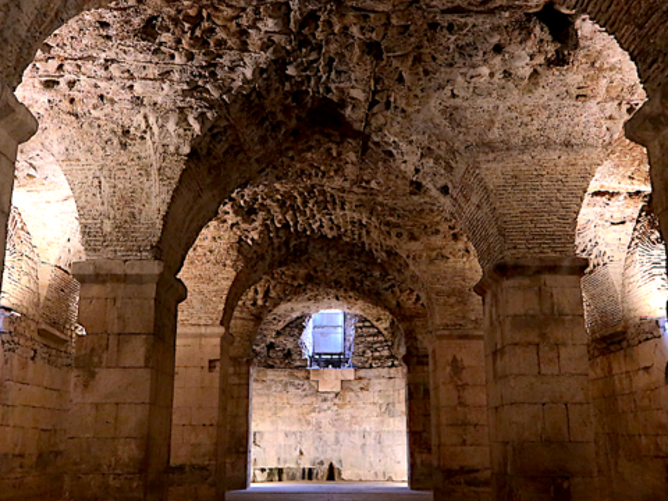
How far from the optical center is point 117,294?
707cm

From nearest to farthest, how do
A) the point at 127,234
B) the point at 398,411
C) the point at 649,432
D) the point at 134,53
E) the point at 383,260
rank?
the point at 134,53
the point at 127,234
the point at 649,432
the point at 383,260
the point at 398,411

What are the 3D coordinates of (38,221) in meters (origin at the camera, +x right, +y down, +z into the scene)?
(-3.98, -0.38, 10.10)

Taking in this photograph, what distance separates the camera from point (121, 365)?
6.91 m

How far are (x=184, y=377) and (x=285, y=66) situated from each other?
618cm

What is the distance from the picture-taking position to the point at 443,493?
34.8 ft

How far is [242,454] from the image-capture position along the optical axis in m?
15.2

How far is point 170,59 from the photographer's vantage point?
6.17 m

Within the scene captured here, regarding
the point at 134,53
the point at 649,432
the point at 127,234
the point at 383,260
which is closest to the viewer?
the point at 134,53

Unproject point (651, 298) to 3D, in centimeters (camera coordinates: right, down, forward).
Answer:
(415, 62, 986)

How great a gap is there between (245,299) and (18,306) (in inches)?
215

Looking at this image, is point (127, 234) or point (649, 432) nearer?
point (127, 234)

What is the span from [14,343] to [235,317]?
18.2ft

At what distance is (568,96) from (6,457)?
26.4 ft

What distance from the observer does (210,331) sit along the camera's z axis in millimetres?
11520

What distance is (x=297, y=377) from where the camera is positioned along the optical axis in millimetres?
19777

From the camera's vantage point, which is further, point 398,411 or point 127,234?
point 398,411

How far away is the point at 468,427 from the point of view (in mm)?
10812

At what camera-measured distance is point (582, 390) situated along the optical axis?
22.6 feet

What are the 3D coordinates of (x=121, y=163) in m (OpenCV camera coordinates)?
(-2.03, -0.83, 7.18)

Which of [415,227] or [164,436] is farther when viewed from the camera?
[415,227]

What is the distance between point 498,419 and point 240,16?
4393mm

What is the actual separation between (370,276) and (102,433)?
7.67m
